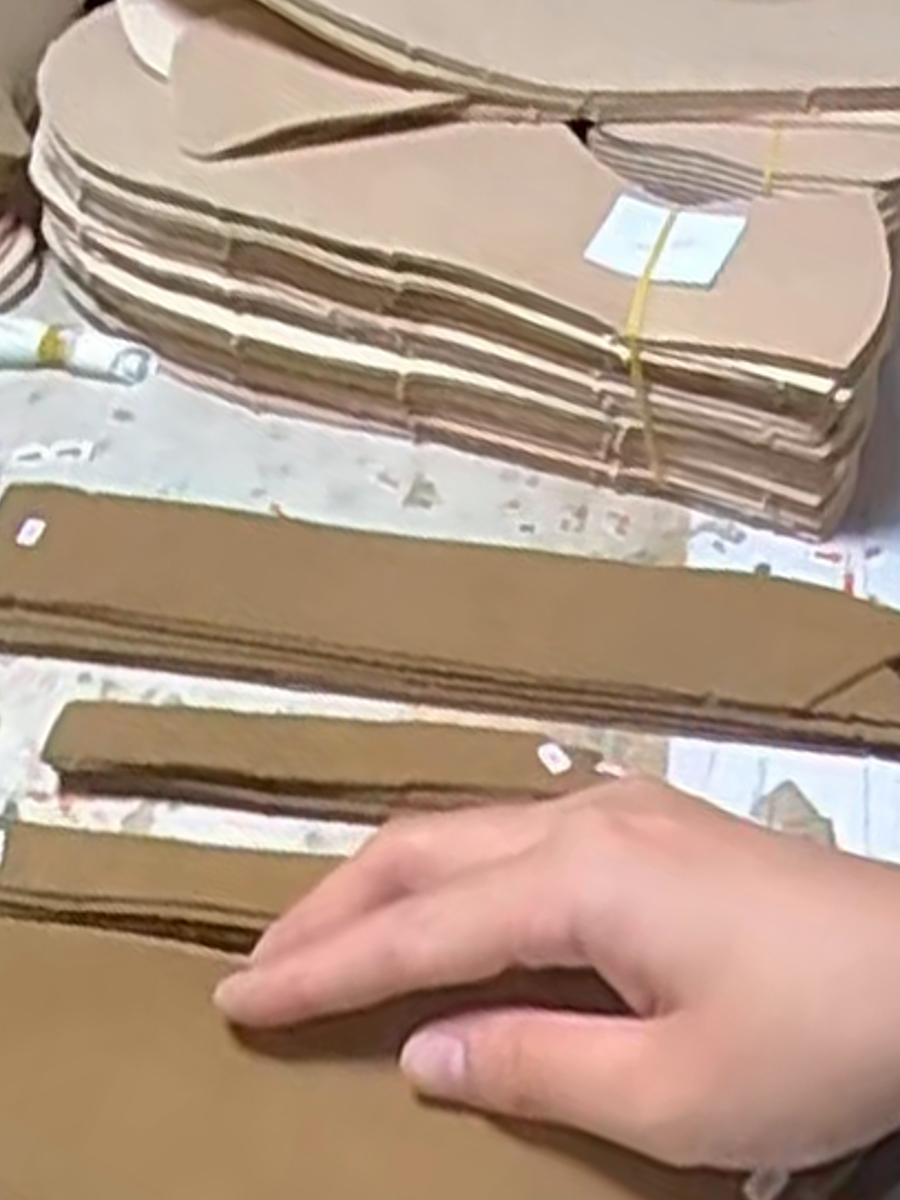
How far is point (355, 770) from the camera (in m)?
0.38
